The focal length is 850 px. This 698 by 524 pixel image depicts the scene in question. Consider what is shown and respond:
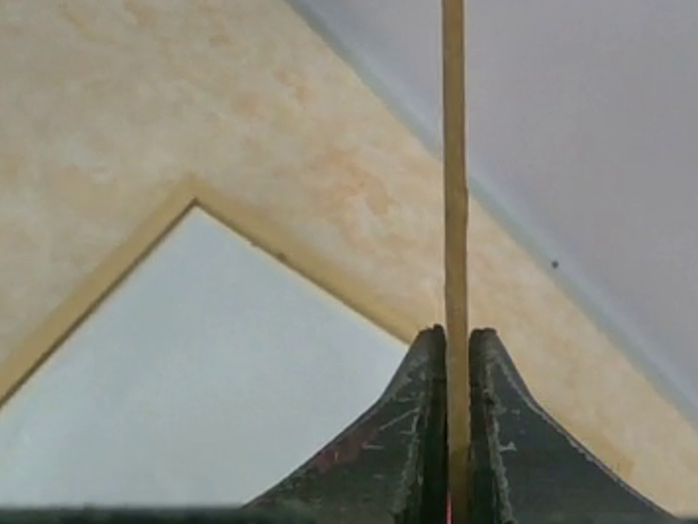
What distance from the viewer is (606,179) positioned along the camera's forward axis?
687 mm

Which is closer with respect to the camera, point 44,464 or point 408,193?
point 44,464

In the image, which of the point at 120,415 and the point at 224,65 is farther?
the point at 224,65

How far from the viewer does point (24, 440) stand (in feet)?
1.83

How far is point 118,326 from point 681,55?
1.447 feet

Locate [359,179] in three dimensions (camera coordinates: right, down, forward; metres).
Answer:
(0.011, -0.071, 0.739)

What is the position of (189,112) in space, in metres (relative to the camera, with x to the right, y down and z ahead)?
(-0.129, -0.123, 0.725)

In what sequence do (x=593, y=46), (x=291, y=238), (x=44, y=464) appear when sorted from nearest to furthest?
(x=44, y=464), (x=593, y=46), (x=291, y=238)

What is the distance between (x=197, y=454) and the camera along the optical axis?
1.905 ft

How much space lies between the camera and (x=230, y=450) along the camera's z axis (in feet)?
1.93

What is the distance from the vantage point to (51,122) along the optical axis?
682mm

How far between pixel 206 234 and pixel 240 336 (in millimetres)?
88

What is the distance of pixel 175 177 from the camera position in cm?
68.7

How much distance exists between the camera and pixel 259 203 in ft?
2.29

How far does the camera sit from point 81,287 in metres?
0.62

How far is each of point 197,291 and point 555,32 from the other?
341 millimetres

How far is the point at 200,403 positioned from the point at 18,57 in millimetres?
317

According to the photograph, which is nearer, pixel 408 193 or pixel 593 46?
pixel 593 46

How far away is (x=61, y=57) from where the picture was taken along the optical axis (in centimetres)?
71.5

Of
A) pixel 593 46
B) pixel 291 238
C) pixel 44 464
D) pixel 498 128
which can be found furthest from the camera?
pixel 498 128

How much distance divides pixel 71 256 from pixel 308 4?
0.35 metres

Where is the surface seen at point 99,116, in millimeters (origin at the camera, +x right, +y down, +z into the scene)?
(-192, -114, 697)

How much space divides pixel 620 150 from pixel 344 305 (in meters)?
0.25
